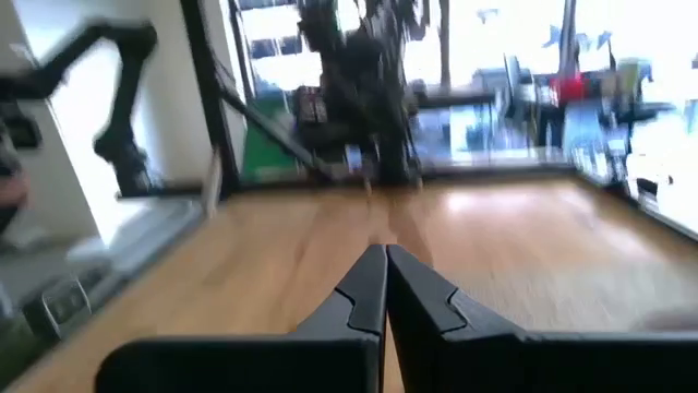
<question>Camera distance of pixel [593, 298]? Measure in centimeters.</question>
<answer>36.9 cm</answer>
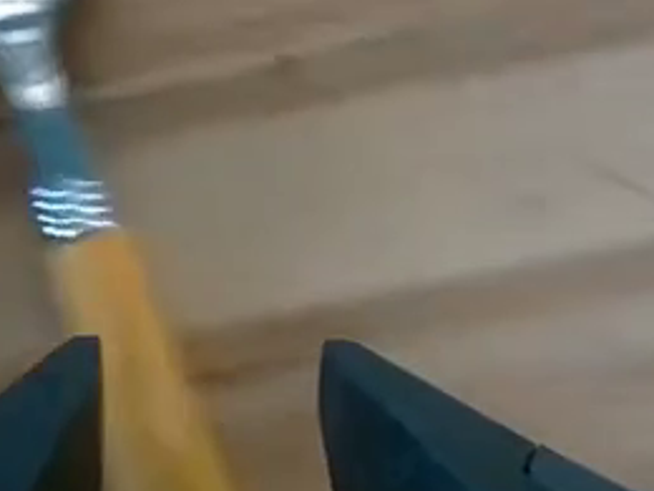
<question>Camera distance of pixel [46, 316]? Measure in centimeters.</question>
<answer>12.6 cm</answer>
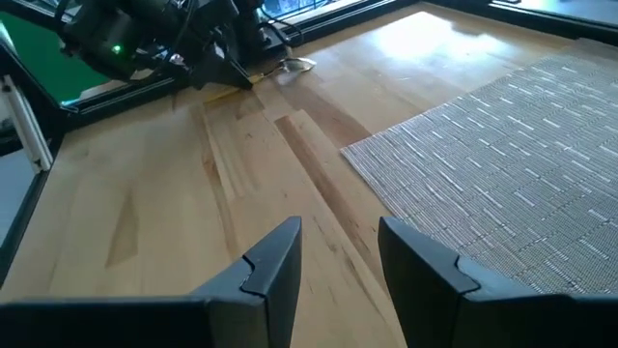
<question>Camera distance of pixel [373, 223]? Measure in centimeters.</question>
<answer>27.3 cm</answer>
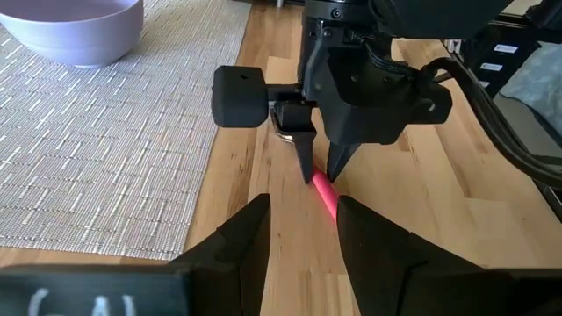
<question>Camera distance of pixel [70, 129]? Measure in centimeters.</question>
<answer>28.8 cm</answer>
